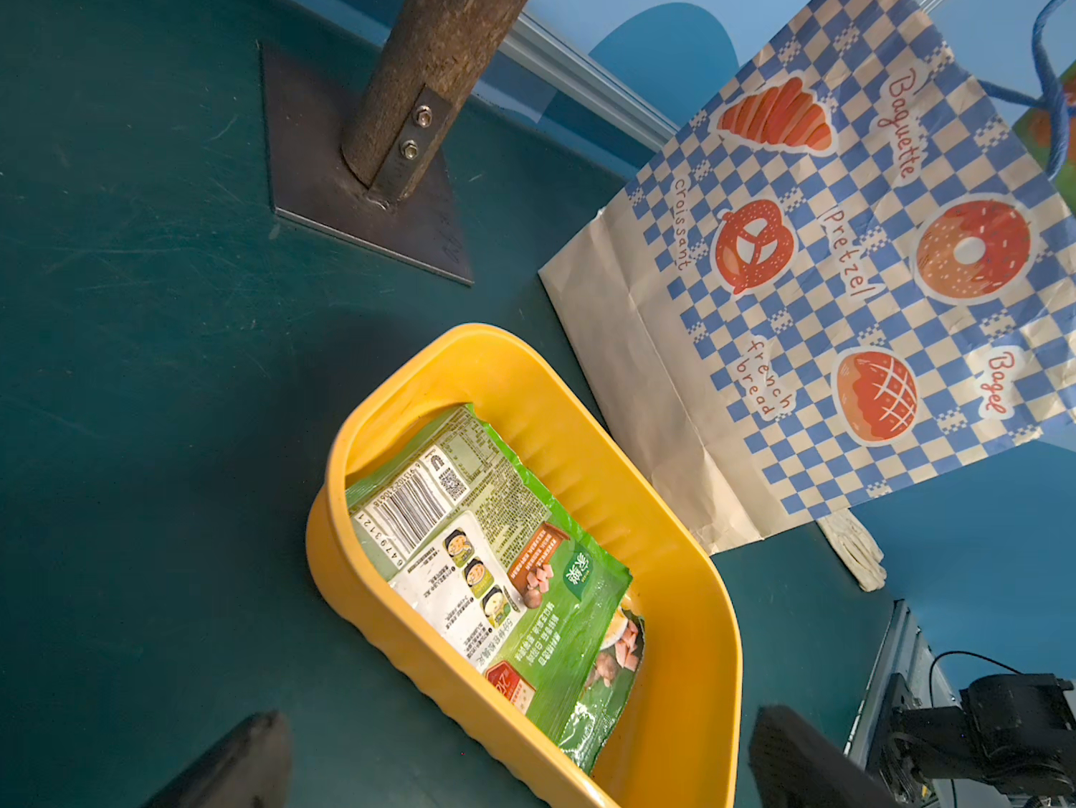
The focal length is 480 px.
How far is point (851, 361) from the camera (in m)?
0.28
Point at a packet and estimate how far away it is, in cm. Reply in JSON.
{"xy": [469, 536], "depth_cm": 24.4}
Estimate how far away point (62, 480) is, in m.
0.17
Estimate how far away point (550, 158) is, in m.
0.51
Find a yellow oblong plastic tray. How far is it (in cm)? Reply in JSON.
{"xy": [659, 790], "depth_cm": 24.2}
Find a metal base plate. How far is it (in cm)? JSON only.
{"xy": [411, 231], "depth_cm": 32.4}
